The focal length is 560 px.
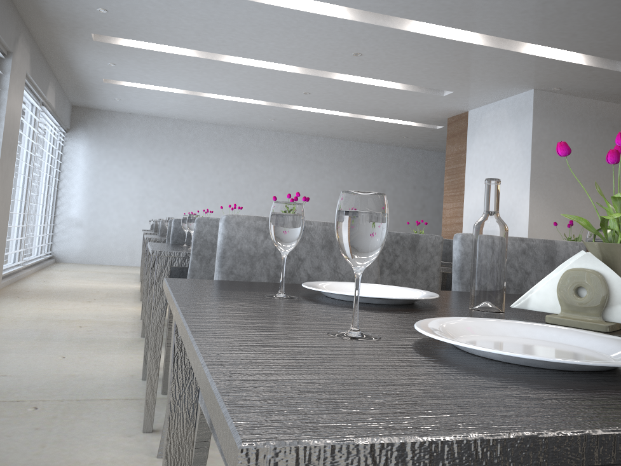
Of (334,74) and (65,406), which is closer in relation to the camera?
(65,406)

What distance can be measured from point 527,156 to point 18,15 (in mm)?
5261

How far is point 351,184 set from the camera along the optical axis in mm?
10317

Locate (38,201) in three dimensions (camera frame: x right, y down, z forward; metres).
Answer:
(-3.78, -0.44, 7.80)

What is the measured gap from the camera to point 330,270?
4.10 feet

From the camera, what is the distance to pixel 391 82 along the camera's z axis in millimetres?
6460

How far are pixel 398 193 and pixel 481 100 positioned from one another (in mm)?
4001

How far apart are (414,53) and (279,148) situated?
497cm

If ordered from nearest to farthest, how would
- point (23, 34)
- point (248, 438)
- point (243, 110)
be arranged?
point (248, 438)
point (23, 34)
point (243, 110)

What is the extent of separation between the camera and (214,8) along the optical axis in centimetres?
444

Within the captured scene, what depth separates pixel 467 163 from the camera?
7.28 m

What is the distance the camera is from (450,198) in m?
7.64

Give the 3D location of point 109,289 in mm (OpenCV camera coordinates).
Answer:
(-2110, 587, 5954)

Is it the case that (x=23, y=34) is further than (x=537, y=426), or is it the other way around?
(x=23, y=34)

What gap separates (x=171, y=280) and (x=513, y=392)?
681mm

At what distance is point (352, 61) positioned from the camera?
559cm

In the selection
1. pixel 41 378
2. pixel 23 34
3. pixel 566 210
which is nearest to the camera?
pixel 41 378

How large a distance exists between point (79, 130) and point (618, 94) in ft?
25.1

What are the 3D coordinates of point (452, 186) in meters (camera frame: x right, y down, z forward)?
(1.93, -0.63, 7.62)

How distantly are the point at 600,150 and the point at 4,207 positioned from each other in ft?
20.6

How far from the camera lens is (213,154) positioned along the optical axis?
958 centimetres

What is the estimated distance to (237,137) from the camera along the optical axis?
31.8 feet
